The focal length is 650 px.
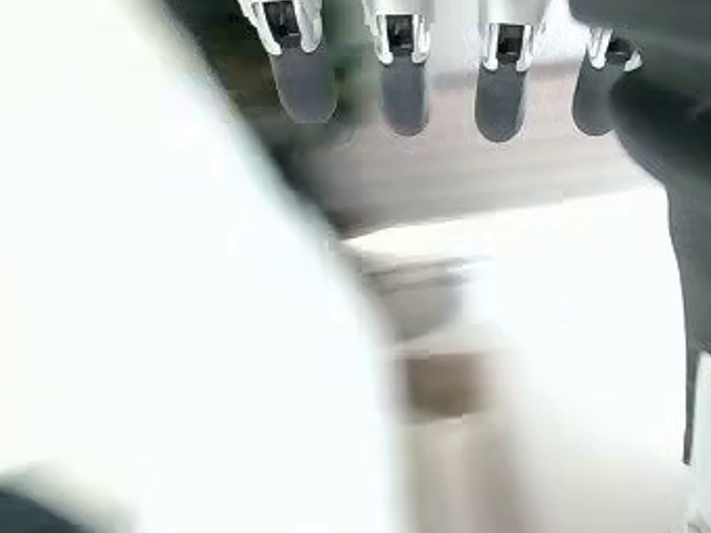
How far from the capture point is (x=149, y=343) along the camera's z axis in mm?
580

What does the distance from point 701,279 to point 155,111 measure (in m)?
0.66

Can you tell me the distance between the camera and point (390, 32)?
176mm

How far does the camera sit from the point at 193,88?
731 mm

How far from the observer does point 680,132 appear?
0.06 m

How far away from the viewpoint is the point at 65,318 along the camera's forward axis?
50.3 cm

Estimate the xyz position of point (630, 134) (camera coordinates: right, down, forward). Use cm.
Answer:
(2.9, -1.4, 6.4)

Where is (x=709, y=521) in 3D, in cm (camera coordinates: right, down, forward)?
(4.2, 3.0, 7.2)

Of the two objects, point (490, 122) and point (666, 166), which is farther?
point (490, 122)

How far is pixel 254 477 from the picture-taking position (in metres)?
0.70

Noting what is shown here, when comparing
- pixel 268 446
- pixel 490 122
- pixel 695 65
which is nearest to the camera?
pixel 695 65

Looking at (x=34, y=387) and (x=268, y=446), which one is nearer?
(x=34, y=387)

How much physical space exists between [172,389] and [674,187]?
0.58 m

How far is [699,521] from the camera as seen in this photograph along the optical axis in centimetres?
7.4

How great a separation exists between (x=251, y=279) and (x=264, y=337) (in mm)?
69

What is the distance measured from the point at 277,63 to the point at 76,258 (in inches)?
16.00

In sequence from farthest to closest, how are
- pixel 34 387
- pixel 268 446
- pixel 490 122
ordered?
pixel 268 446, pixel 34 387, pixel 490 122

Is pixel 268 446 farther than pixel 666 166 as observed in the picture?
Yes

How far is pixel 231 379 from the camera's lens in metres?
0.69

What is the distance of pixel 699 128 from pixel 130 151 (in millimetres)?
610

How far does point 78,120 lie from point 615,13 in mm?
571

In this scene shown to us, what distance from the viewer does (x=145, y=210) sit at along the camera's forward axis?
2.020 feet

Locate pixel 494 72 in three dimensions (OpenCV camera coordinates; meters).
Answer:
(0.036, -0.051, 0.166)
